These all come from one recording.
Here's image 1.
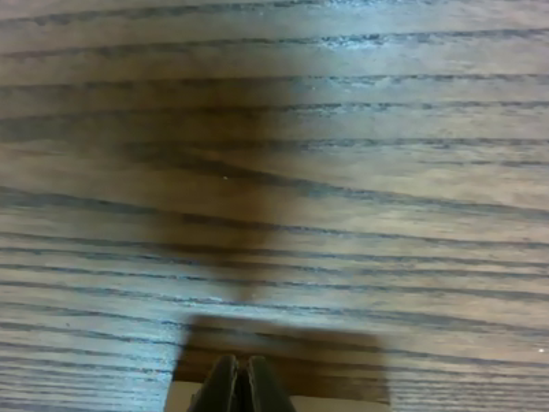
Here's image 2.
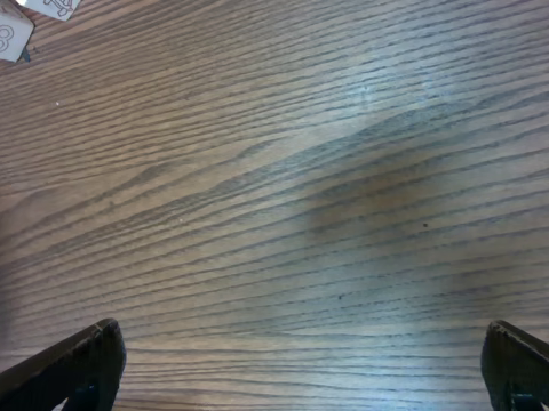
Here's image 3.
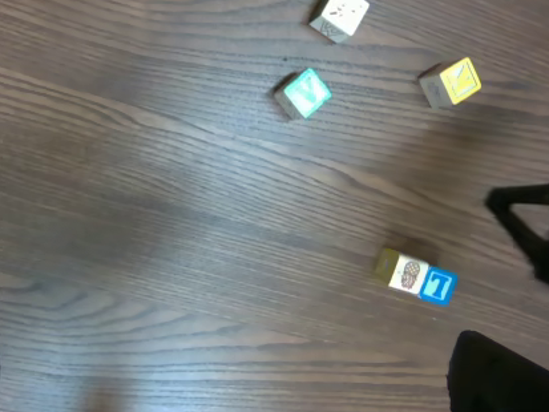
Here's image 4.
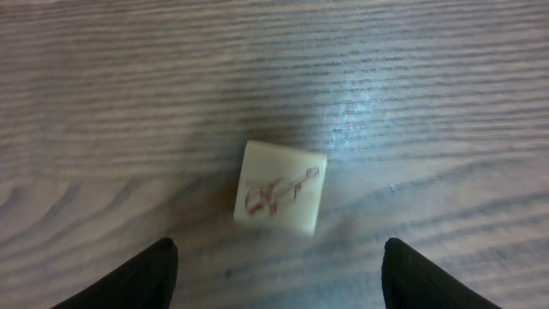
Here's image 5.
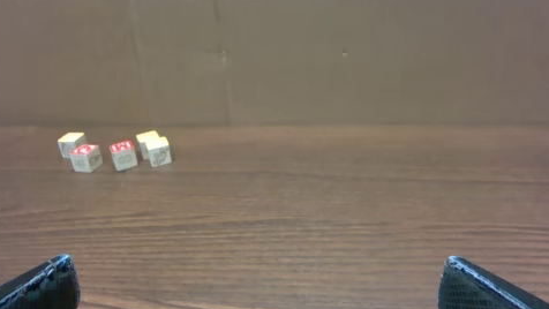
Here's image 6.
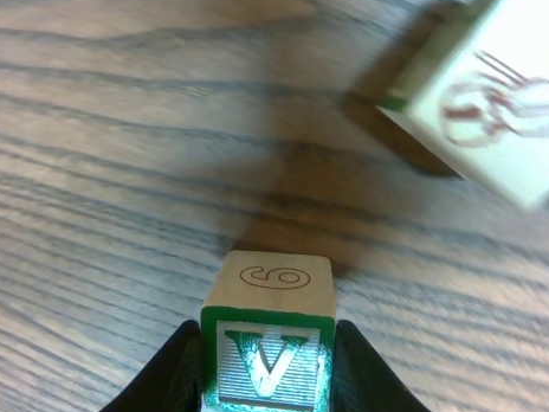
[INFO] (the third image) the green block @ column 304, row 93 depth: 14 inches
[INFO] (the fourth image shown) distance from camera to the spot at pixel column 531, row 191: 5 inches
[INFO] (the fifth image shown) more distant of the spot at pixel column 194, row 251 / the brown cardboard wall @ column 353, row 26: The brown cardboard wall @ column 353, row 26
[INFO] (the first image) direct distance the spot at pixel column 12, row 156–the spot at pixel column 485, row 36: 4 inches
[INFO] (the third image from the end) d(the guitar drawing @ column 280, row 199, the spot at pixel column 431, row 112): 3 inches
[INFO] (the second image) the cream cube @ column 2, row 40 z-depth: 10 inches
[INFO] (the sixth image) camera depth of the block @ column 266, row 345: 3 inches
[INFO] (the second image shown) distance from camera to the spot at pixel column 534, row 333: 8 inches
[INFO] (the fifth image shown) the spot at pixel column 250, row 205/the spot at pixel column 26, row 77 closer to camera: The spot at pixel column 250, row 205
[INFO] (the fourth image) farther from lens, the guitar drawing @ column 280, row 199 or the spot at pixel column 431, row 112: The spot at pixel column 431, row 112
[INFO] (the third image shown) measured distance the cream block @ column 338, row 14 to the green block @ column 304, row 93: 3 inches
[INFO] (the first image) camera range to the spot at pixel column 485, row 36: 4 inches
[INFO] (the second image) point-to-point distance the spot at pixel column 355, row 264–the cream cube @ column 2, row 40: 11 inches
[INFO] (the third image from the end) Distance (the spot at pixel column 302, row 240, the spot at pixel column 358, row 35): 4 inches
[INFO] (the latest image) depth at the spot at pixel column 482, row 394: 5 inches
